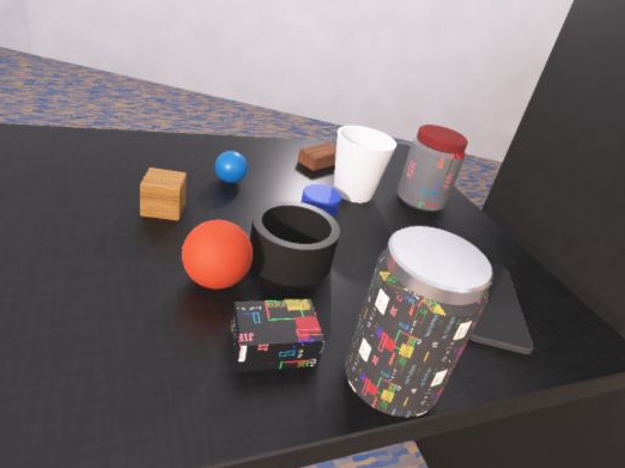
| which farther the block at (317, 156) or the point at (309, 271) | The block at (317, 156). |
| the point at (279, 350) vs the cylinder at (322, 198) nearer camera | The point at (279, 350). |
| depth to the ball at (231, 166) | 0.619 m. |
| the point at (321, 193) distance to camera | 0.619 m. |
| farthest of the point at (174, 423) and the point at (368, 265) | The point at (368, 265). |
